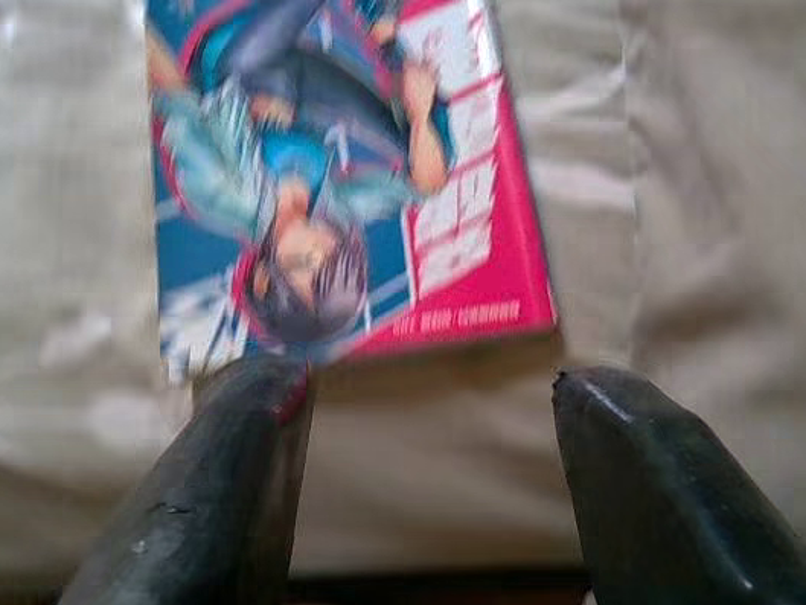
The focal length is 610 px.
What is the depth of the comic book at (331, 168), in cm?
23.9
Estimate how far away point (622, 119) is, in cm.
23.6
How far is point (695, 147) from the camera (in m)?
0.187
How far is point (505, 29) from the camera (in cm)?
26.1
